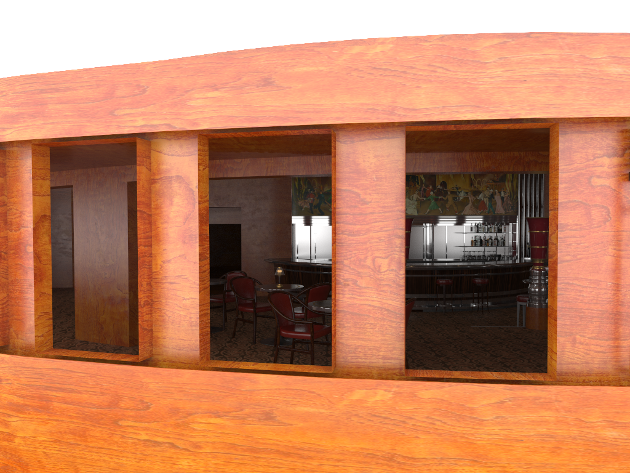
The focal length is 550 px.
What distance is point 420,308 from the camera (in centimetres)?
1220

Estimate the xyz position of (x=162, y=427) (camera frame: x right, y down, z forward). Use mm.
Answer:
(-952, 1143, 3411)

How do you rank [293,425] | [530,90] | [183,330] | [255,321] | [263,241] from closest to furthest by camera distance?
[530,90]
[293,425]
[183,330]
[255,321]
[263,241]

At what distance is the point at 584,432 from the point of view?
3.00 m

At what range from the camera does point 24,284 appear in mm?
3992

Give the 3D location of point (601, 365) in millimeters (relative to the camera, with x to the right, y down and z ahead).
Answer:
(1676, 710, 3193)

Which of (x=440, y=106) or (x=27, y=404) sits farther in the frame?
(x=27, y=404)

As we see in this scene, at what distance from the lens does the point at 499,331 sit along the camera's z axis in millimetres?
7792

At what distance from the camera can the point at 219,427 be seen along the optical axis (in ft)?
10.9

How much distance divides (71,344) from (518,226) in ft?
39.5

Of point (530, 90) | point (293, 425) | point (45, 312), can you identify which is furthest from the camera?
point (45, 312)

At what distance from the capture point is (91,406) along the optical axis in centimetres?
356

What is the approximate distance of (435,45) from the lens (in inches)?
119

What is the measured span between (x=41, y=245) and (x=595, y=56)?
367cm

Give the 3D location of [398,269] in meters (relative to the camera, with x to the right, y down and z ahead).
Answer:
(0.50, 0.15, 3.30)

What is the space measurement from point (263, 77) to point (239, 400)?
1930 millimetres

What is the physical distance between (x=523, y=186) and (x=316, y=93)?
13.1 m

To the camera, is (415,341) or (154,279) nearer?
(154,279)

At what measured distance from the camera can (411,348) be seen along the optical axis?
6.69 meters

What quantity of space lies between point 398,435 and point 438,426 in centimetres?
23

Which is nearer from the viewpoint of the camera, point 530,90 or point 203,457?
point 530,90

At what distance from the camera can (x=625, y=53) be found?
293 cm

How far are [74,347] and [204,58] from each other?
4826mm
